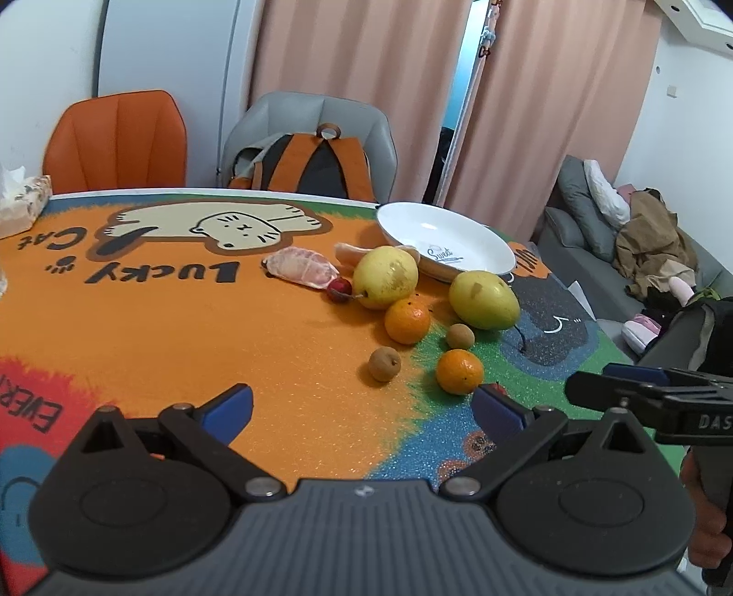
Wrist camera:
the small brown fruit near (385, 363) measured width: 2.7 centimeters.
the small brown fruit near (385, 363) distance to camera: 26.4 centimeters.
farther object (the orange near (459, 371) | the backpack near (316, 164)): The backpack.
